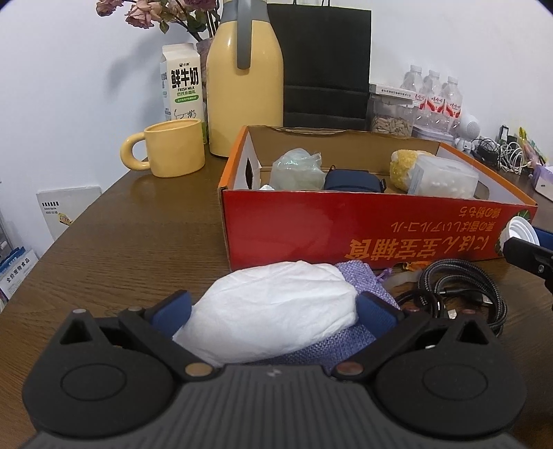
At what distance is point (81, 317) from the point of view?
0.073m

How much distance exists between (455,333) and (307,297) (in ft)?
0.271

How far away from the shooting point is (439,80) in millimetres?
529

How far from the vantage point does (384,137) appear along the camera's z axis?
1.165ft

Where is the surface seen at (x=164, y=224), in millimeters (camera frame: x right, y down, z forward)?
(-119, -7, 262)

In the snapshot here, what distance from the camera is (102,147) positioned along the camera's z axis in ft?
2.196

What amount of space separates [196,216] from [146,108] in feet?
1.801

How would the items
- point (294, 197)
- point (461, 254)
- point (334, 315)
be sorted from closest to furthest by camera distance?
point (334, 315) → point (294, 197) → point (461, 254)

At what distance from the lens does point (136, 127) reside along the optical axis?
643 millimetres

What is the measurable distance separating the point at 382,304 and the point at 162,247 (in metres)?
0.198

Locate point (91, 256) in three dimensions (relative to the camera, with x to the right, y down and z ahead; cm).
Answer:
(-18.6, 2.6, 21.4)

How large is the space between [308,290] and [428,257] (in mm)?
126

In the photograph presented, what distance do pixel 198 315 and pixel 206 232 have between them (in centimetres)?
12.9

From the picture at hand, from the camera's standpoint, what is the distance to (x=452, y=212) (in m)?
0.166

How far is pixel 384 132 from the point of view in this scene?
520mm

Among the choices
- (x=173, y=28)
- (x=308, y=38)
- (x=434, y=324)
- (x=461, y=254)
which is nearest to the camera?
(x=434, y=324)

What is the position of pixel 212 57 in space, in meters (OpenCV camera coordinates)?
(-0.105, -0.291, 0.353)

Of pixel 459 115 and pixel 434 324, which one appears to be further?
pixel 459 115

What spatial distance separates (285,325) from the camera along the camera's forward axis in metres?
0.127

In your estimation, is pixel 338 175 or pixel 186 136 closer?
pixel 338 175

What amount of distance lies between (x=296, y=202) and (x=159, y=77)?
25.98 inches

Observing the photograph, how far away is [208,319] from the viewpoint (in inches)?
5.16
